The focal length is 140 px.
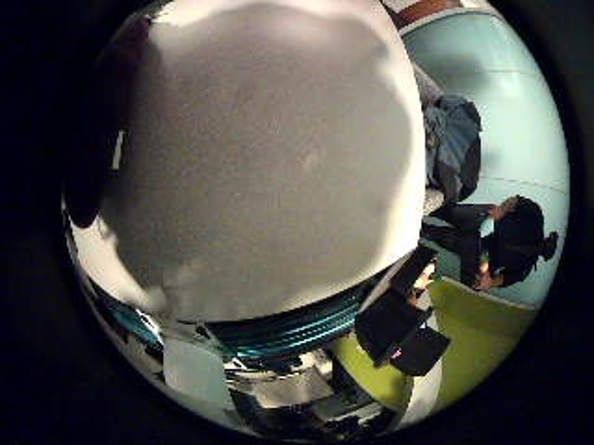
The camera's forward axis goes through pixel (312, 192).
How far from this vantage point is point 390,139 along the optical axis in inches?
4.97

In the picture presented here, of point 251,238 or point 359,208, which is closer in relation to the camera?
point 251,238

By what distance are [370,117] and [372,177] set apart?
0.054 metres

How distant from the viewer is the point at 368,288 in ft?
3.700

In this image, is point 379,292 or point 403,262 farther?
point 403,262

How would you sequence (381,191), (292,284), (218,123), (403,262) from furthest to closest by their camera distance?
(403,262), (381,191), (292,284), (218,123)

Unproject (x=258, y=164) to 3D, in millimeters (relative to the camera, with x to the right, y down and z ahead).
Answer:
(-33, -15, 78)

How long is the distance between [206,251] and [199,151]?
6.1 cm

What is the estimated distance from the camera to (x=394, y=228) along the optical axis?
0.470 feet

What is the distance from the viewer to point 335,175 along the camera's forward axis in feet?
0.333

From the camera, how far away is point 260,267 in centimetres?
8.4

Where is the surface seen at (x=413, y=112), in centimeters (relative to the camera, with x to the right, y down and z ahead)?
(13.1, -10.2, 14.5)

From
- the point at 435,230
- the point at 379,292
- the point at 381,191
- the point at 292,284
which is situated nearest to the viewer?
the point at 292,284

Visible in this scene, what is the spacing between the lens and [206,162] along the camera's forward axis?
6.5 centimetres

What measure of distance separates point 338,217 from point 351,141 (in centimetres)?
6.1

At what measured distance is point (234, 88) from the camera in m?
0.066

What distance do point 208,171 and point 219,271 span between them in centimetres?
6.5

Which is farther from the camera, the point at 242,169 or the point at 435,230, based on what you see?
the point at 435,230

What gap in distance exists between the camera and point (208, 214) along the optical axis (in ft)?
0.223

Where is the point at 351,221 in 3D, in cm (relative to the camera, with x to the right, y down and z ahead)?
(3.1, 2.8, 11.3)

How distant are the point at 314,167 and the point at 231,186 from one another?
5.4 cm

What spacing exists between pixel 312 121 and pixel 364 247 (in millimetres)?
120

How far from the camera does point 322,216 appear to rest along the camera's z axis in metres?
0.100
